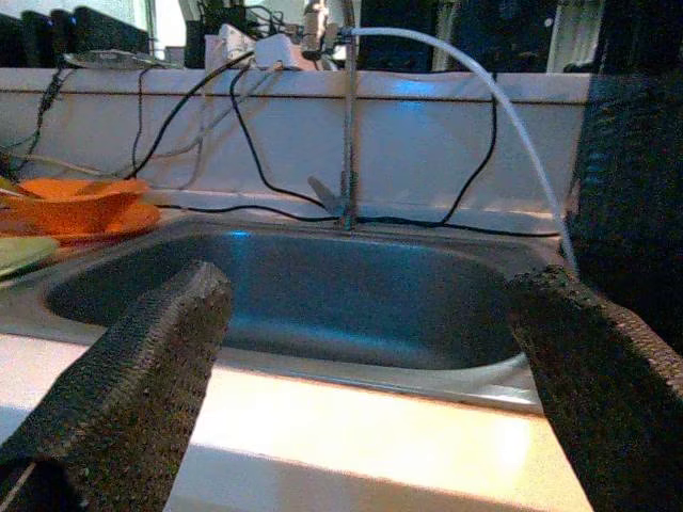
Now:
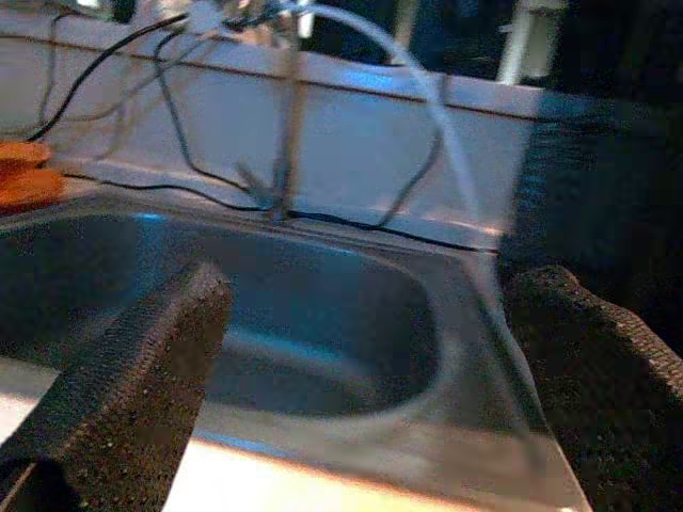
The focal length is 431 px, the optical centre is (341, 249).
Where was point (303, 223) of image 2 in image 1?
[372, 227]
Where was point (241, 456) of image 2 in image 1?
[376, 401]
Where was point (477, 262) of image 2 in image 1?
[543, 247]
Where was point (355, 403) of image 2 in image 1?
hidden
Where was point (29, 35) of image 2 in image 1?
[123, 90]
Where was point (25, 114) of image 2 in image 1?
[121, 157]
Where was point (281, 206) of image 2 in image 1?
[350, 213]
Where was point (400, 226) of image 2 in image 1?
[464, 220]
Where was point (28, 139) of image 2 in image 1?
[125, 178]
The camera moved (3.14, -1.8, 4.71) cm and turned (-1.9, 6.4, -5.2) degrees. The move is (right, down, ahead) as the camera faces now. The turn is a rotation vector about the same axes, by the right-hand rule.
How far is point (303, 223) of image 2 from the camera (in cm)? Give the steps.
Match in image 1: (372, 227)
Lens distortion: small
Without the rotation = (372, 227) rotated by (1.9, -6.4, 5.2) degrees = (326, 213)
Shift in x = 326 - 303 = 23 px
Pixels from centre = 326 - 341 = -15 px
Depth = (focal length · move right - pixels from centre · move ahead) / shift = (431 · 3.14 - (-15) · 4.71) / 23 = (1353.34 - (-70.65)) / 23 = 1423.99 / 23 = 61.9 cm
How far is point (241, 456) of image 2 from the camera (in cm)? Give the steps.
Match in image 1: (376, 401)
Lens distortion: small
Without the rotation = (376, 401) rotated by (1.9, -6.4, 5.2) degrees = (315, 385)
Shift in x = 315 - 241 = 74 px
Pixels from centre = 315 - 341 = -26 px
Depth = (focal length · move right - pixels from centre · move ahead) / shift = (431 · 3.14 - (-26) · 4.71) / 74 = (1353.34 - (-122.46)) / 74 = 1475.8 / 74 = 19.9 cm
